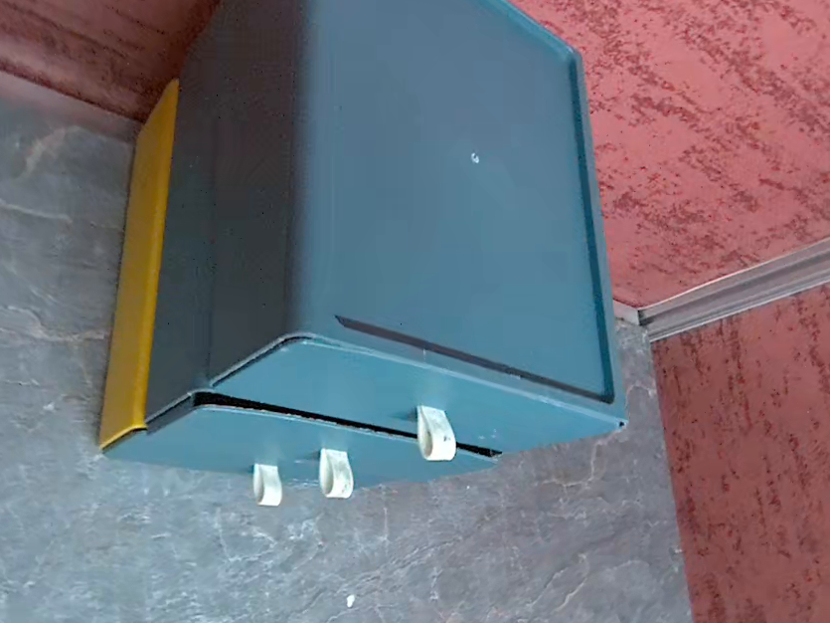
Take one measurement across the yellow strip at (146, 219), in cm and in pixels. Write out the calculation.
Physical span ~ 19.9 cm
Edge pixels: (121, 438), (161, 95)
Span in pixels = sqrt((161 - 121)**2 + (438 - 95)**2) = 345 px
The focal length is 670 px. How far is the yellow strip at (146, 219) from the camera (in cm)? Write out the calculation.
Depth = focal length * physical span / span in pixels = 670 * 19.9 / 345 = 38.6 cm
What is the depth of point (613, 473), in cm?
69.7
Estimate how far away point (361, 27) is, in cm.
27.2
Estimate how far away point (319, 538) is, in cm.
46.8
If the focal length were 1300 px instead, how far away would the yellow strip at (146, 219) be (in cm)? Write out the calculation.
Depth = focal length * physical span / span in pixels = 1300 * 19.9 / 345 = 75.0 cm
